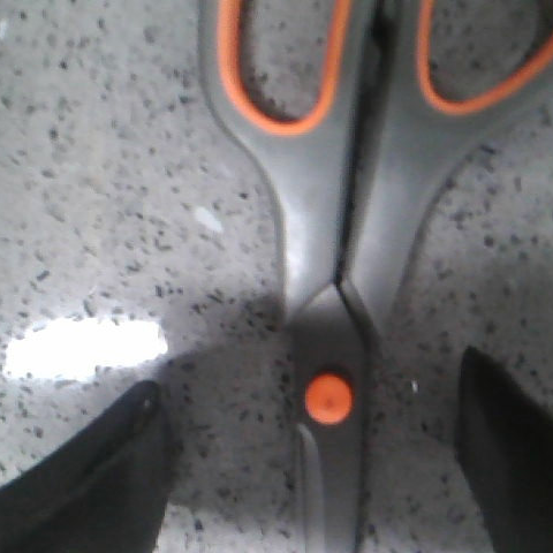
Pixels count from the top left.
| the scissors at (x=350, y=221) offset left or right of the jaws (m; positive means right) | 0.006 |
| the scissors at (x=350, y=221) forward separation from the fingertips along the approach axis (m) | 0.017 |
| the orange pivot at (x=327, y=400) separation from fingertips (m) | 0.005 |
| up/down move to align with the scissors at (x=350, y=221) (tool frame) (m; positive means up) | 0.037 |
